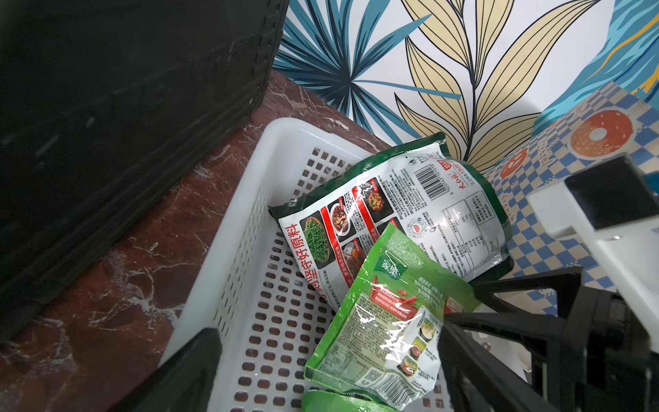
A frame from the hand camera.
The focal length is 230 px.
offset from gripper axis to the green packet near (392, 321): Right 6 cm, down 9 cm.
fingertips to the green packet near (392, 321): 13 cm.
